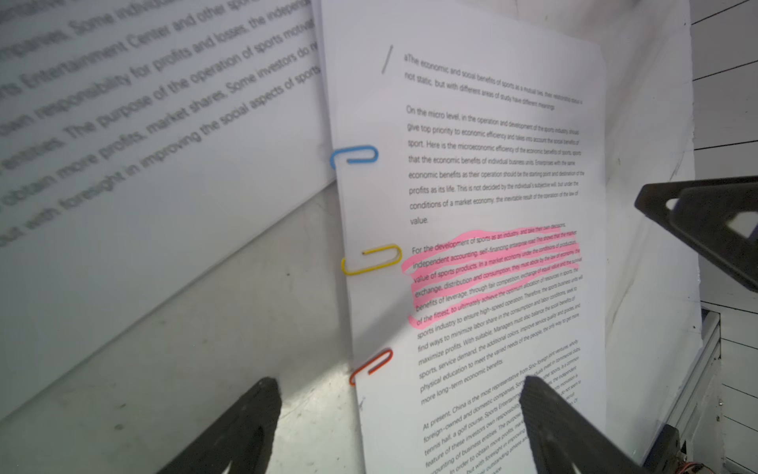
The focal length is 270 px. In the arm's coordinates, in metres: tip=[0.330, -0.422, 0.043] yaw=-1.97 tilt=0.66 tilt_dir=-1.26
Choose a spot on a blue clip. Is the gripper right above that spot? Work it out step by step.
Blue clip: at (364, 147)
Where the gripper would land: (367, 361)
Gap right in the image ≈ -0.002 m
Gap up in the image ≈ 0.084 m
Image right, in the arm's axes = (cos(yaw), sin(yaw)) = (cos(-1.97), sin(-1.97)) = (-0.389, -0.921)
Image up, in the arm's axes = (-sin(yaw), cos(yaw)) = (0.921, -0.389)
Move = gap right × image right + gap up × image up = -0.002 × (-0.389, -0.921) + 0.084 × (0.921, -0.389) = (0.078, -0.031) m
Goal = tip + move = (0.330, -0.422) + (0.078, -0.031) = (0.408, -0.453) m
Length of the move = √(0.078² + (-0.031)²) = 0.084 m
Lined up (within 0.02 m)? 0.084 ≥ 0.02, so no
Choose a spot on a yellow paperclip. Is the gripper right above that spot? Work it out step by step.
Yellow paperclip: at (393, 245)
Where the gripper would land: (367, 361)
Gap right in the image ≈ 0.012 m
Gap up in the image ≈ 0.046 m
Image right, in the arm's axes = (cos(yaw), sin(yaw)) = (cos(-1.97), sin(-1.97)) = (-0.389, -0.921)
Image up, in the arm's axes = (-sin(yaw), cos(yaw)) = (0.921, -0.389)
Move = gap right × image right + gap up × image up = 0.012 × (-0.389, -0.921) + 0.046 × (0.921, -0.389) = (0.038, -0.029) m
Goal = tip + move = (0.330, -0.422) + (0.038, -0.029) = (0.368, -0.451) m
Length of the move = √(0.038² + (-0.029)²) = 0.048 m
Lined up (within 0.02 m)? 0.048 ≥ 0.02, so no
